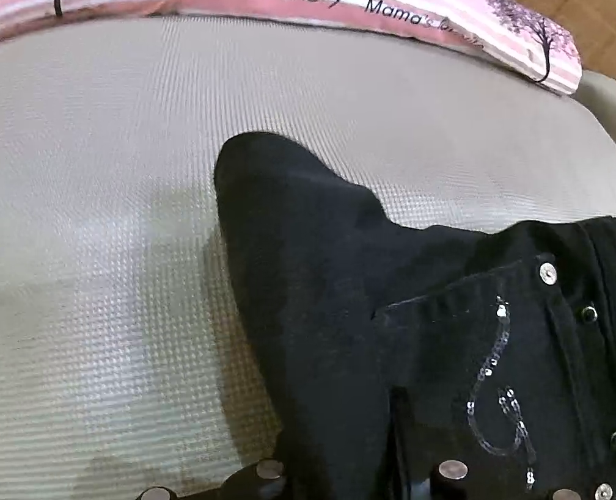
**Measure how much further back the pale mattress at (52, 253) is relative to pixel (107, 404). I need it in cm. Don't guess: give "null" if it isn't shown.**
2.6 cm

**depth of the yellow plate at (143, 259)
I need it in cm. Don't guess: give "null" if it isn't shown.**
null

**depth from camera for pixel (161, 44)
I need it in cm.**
26.5 cm

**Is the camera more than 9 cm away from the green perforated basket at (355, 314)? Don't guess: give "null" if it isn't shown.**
null

